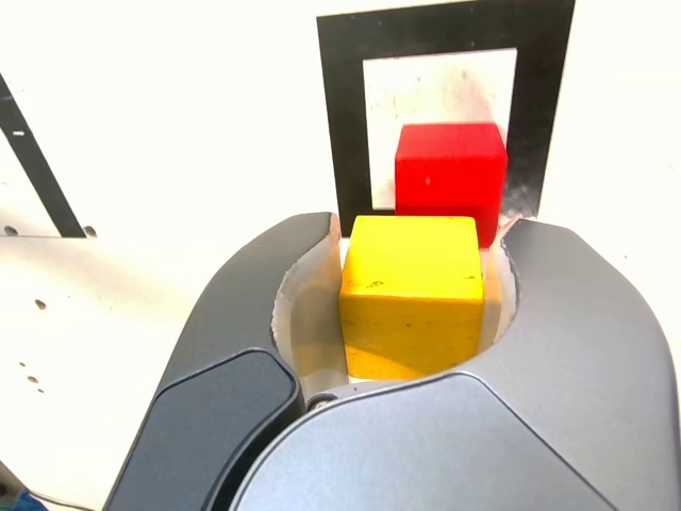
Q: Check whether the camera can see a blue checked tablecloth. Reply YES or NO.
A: NO
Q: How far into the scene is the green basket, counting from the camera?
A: I can't see the green basket here.
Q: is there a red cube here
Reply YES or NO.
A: YES
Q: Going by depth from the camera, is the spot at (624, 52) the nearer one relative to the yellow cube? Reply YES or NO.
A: NO
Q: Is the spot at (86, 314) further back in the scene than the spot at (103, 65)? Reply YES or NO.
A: YES
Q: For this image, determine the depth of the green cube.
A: I can't answer that: there isn't a green cube in the photo.
